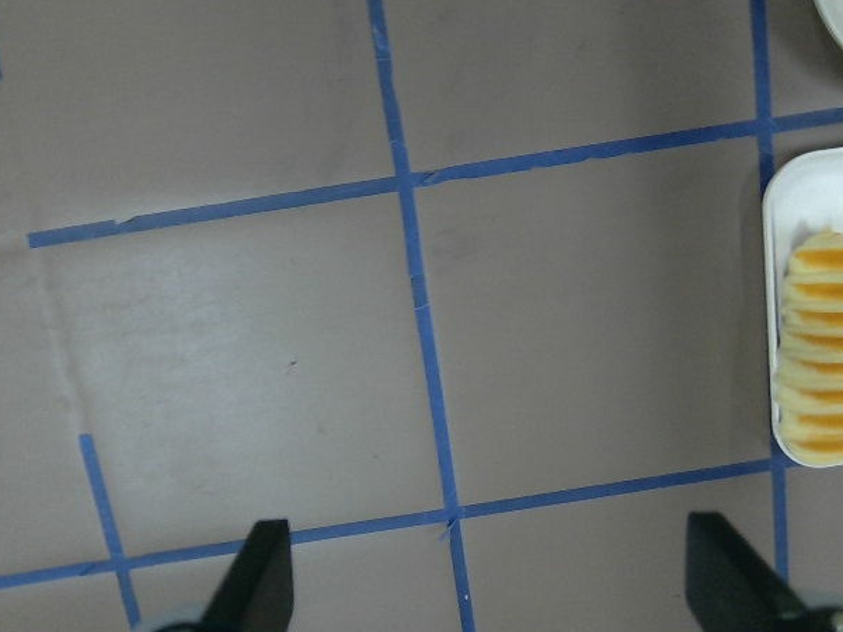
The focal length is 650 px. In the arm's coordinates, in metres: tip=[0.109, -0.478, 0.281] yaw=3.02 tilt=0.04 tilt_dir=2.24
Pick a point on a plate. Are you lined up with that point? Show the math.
Plate: pixel (828, 189)
Going straight down, the gripper lands at: (446, 329)
Error right in the picture ~ 0.253 m
Error up in the picture ~ 0.086 m
Picture right, in the arm's axes = (cos(yaw), sin(yaw)) = (cos(3.02), sin(3.02)) = (-0.993, 0.121)
Picture up, in the arm's axes = (-sin(yaw), cos(yaw)) = (-0.121, -0.993)
Move = error right * picture right + error up * picture up = 0.253 * (-0.993, 0.121) + 0.086 * (-0.121, -0.993) = (-0.262, -0.055) m
Target = tip + move = (0.109, -0.478) + (-0.262, -0.055) = (-0.153, -0.533) m
Distance to move = sqrt((-0.262)**2 + (-0.055)**2) = 0.268 m
Lined up (within 0.02 m)? 0.268 >= 0.02, so no
